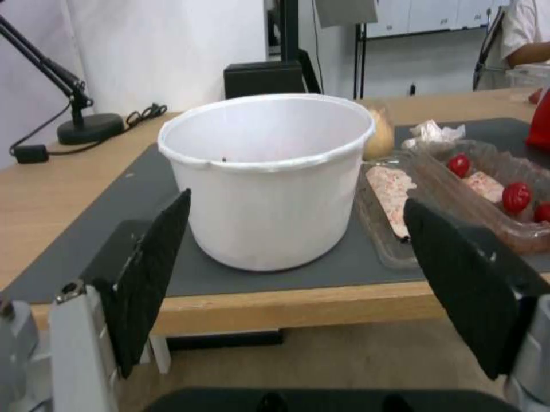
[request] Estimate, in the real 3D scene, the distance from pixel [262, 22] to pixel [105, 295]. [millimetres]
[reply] 822 mm
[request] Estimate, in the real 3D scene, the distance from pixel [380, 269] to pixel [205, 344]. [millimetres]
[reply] 1063 mm
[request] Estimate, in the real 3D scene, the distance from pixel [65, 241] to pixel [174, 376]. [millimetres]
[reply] 928 mm
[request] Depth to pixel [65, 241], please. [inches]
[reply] 12.5 in
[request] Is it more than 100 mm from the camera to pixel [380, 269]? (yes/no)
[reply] Yes
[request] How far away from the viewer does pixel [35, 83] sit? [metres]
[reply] 0.764 m
